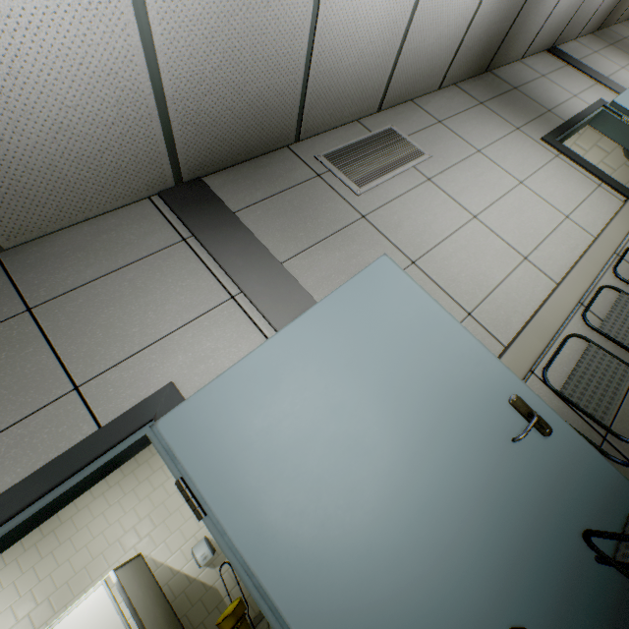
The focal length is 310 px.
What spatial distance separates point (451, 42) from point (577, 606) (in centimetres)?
401

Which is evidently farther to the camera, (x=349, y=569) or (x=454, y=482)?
(x=454, y=482)

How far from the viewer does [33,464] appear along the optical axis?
1236 millimetres

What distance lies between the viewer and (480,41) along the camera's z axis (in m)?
3.22

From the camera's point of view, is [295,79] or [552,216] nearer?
[295,79]

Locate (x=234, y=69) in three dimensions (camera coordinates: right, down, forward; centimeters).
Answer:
(-44, -135, 173)

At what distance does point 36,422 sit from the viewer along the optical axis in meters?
1.30

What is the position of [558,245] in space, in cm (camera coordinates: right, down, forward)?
(195, -55, 251)

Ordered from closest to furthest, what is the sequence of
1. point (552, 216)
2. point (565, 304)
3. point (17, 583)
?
point (565, 304)
point (552, 216)
point (17, 583)

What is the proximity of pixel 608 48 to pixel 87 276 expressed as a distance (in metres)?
8.31

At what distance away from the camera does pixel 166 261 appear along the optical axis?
1.78 m

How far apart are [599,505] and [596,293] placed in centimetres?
153

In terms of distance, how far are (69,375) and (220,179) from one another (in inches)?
58.6

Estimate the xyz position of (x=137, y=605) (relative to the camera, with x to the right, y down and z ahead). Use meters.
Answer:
(-2.20, 3.62, 3.90)

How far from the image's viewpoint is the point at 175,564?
16.3 ft

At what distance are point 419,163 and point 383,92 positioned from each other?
2.44 feet

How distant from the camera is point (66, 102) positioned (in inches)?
52.9

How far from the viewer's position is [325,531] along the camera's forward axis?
121 centimetres

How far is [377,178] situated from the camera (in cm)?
246

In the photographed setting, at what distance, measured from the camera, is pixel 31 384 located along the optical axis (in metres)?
1.37

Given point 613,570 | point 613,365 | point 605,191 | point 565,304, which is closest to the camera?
point 613,570

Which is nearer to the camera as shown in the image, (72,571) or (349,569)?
(349,569)

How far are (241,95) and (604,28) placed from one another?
8.08 m
